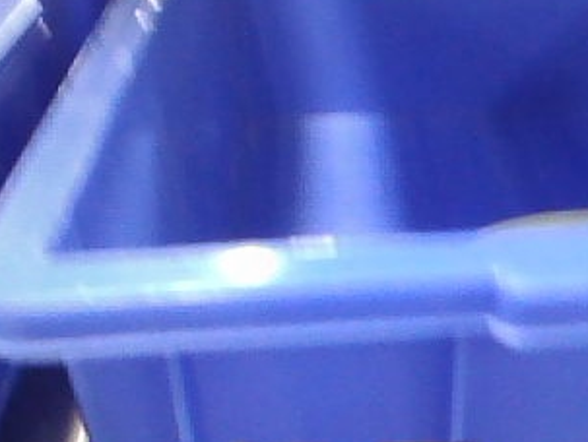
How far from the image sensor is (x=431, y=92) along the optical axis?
25.77 inches

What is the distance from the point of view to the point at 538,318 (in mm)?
201

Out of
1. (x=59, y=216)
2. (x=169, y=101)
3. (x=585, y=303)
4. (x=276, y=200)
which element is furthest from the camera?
(x=276, y=200)

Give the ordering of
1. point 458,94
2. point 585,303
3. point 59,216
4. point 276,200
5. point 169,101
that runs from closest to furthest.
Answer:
point 585,303
point 59,216
point 169,101
point 276,200
point 458,94

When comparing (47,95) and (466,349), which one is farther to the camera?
(47,95)

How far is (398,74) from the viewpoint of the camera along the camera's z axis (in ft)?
2.129

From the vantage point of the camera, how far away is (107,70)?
32.2 centimetres

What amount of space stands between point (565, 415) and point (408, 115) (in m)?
0.445

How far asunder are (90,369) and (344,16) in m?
0.451

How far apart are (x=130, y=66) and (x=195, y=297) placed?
0.145 m

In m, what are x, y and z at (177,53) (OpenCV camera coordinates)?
(-0.048, -0.071, 0.411)

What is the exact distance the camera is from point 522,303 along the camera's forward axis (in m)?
0.200

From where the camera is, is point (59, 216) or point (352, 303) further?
point (59, 216)

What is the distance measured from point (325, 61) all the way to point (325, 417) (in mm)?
442

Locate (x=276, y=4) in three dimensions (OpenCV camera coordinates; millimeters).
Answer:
(-10, -139, 626)

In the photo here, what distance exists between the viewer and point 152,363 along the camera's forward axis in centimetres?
22.0

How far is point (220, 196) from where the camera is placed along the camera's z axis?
49.1 cm

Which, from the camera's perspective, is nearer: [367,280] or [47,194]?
[367,280]

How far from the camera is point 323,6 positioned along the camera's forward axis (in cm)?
62.8

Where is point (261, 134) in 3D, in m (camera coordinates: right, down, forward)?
(-0.021, -0.057, 0.638)

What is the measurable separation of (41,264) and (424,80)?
46.7 cm

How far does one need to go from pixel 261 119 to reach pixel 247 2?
7.7 cm

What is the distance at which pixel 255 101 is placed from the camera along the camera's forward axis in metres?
0.644
